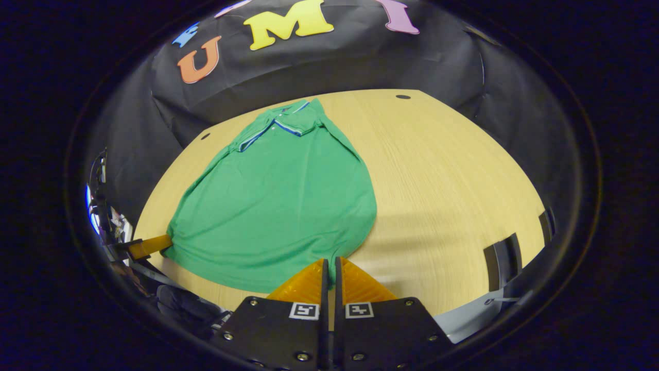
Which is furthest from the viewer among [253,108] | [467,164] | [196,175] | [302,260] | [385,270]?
[253,108]

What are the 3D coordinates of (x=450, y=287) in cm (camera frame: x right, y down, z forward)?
(13.3, 12.2, 11.3)

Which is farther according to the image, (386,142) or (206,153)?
(206,153)

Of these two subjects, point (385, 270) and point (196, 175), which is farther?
point (196, 175)

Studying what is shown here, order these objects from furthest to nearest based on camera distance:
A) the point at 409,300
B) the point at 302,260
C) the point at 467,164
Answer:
the point at 467,164
the point at 302,260
the point at 409,300

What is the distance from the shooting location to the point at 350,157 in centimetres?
27.2

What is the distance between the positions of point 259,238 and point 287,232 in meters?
0.041

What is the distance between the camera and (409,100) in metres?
0.438

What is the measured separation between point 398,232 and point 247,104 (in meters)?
0.803

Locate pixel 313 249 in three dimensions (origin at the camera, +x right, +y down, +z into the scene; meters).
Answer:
(-0.020, 0.079, 0.180)

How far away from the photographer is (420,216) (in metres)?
0.183

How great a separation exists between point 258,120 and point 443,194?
556mm

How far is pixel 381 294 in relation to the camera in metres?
0.082

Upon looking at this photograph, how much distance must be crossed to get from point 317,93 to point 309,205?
60.7cm

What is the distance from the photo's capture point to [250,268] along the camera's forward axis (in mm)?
171

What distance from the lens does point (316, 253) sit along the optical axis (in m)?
0.176

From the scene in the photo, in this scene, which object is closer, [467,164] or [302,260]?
[302,260]

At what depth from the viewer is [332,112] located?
428 millimetres

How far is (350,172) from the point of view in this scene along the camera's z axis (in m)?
0.250

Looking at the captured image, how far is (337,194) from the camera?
226 mm

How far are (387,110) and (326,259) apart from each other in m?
0.446

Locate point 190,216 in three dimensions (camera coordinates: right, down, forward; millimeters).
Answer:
(-287, 63, 242)

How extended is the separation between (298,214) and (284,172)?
9.9 cm
